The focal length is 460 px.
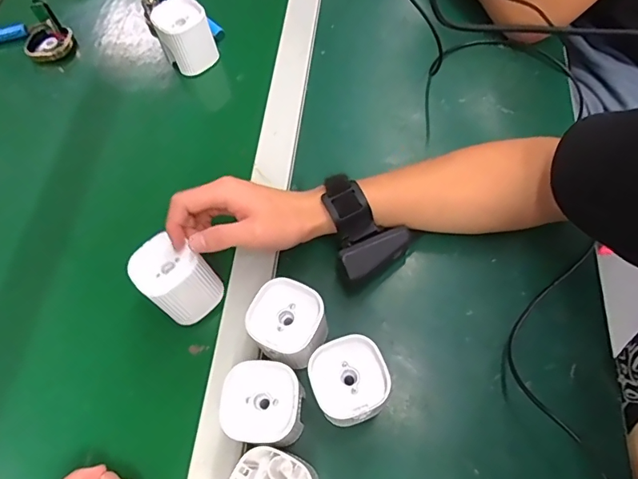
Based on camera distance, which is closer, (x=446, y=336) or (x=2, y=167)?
(x=446, y=336)

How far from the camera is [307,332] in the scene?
14.09 inches

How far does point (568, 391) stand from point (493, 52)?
0.381m

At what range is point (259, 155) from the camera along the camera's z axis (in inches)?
19.76

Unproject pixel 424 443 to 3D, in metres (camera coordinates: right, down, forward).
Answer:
(0.085, 0.163, 0.369)

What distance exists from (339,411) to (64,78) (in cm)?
56.5

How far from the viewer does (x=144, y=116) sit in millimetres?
561

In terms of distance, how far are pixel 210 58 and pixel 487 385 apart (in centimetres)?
47.5

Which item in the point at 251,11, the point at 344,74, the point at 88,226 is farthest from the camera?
the point at 251,11

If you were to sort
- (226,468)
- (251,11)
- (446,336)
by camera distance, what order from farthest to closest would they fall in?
(251,11), (446,336), (226,468)

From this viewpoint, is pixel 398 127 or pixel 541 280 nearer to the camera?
pixel 541 280

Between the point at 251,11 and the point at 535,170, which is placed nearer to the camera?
the point at 535,170

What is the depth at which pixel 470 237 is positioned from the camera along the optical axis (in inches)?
16.88

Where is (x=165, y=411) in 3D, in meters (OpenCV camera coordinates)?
(-0.132, 0.148, 0.404)

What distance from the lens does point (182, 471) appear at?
0.377 m

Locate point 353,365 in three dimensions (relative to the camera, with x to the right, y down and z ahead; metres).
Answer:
(0.026, 0.093, 0.342)

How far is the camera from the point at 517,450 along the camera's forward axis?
0.358m

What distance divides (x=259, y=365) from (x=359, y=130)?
0.289m

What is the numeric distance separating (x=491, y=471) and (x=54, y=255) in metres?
0.445

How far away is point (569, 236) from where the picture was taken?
40.4cm

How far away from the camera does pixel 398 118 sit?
51.8cm

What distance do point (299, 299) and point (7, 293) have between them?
28.8 cm

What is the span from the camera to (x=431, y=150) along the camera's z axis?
495mm
